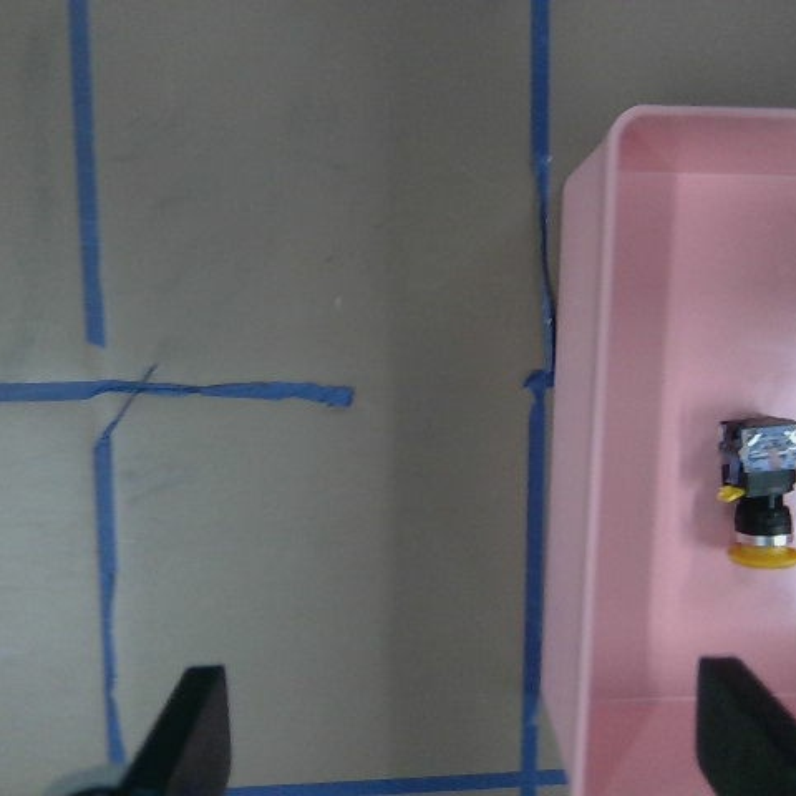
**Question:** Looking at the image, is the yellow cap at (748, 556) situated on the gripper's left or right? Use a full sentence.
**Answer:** To center on the yellow cap at (748, 556), the arm must translate right.

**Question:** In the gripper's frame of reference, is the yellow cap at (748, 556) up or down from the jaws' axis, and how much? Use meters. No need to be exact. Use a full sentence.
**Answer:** The TCP, moving up or down in the end effector's frame to center on the yellow cap at (748, 556), needs to go 0.05 m down.

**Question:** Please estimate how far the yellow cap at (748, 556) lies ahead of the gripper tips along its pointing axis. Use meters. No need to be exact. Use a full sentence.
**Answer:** The axial distance from the jaws to the yellow cap at (748, 556) is 0.25 m.

